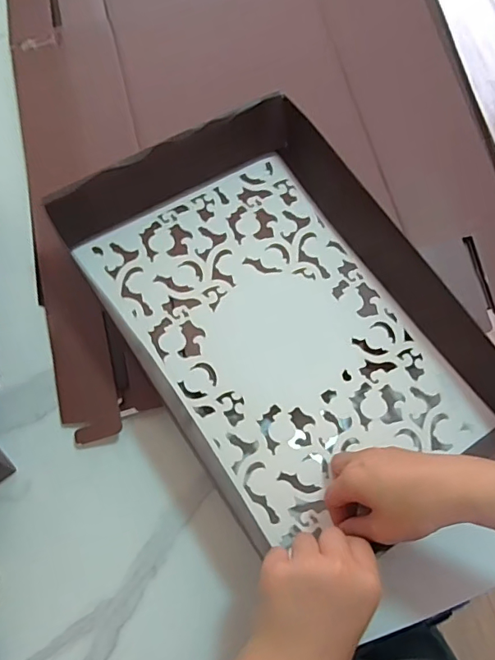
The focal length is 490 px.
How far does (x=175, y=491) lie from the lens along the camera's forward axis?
0.433m

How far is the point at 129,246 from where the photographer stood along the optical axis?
20.37 inches

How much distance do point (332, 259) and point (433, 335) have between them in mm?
128

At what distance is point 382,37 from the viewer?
0.622 m

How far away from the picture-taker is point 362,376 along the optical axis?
1.511ft

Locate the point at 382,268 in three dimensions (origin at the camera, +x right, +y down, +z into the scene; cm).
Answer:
(13.5, -5.9, 49.1)

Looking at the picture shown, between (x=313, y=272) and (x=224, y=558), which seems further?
(x=313, y=272)

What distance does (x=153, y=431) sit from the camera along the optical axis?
17.76 inches

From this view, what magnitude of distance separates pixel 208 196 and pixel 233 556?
0.365m

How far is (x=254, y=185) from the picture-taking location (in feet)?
1.809

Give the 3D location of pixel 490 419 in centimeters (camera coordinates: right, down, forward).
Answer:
(23.0, 8.5, 44.1)

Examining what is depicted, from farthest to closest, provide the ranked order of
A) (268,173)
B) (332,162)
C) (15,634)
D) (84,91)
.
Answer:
(84,91) > (268,173) > (332,162) > (15,634)

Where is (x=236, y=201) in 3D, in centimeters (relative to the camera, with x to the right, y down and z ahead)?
(-1.0, -13.2, 54.3)

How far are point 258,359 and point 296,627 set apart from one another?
0.244 m

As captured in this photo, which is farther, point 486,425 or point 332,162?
point 332,162

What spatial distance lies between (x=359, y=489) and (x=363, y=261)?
252 millimetres

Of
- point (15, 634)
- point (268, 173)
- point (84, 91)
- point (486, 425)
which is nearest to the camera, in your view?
point (15, 634)

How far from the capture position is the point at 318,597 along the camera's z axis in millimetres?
287

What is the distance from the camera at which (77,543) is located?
1.351ft

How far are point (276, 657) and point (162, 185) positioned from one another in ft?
1.438

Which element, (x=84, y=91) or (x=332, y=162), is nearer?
(x=332, y=162)

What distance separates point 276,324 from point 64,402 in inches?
8.39

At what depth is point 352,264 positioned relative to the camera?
510 millimetres
